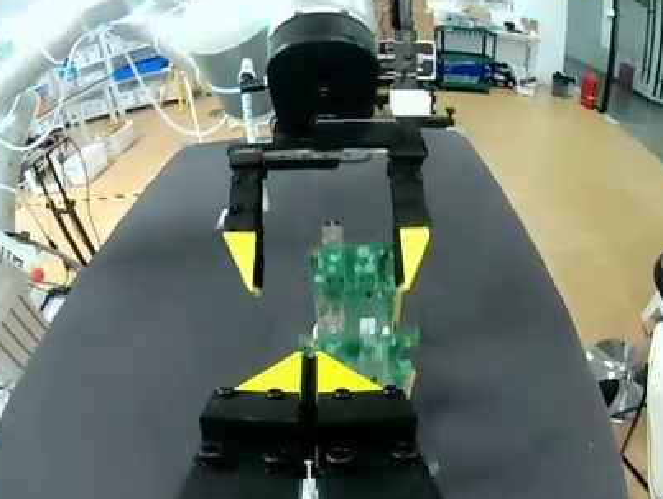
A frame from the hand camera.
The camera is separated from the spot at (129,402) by 11.5 inches.
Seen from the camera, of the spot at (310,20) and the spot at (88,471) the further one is the spot at (88,471).
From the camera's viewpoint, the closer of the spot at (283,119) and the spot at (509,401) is the spot at (283,119).
